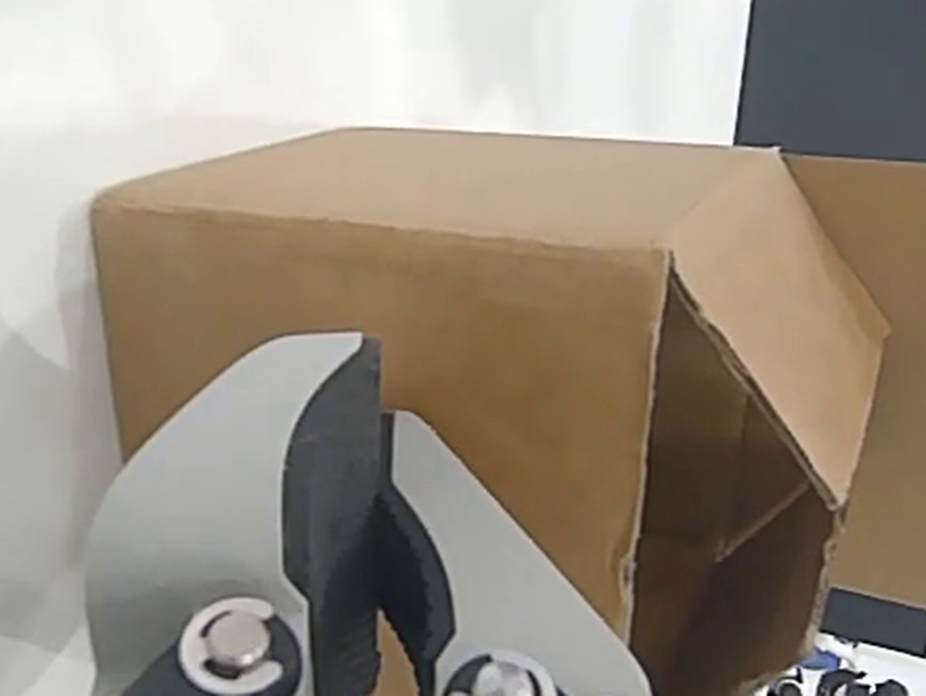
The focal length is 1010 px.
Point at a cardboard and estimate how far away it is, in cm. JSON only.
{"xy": [637, 399], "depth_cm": 12.0}
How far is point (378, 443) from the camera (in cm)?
12.1
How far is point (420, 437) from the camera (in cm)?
12.7
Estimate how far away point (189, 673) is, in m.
0.080
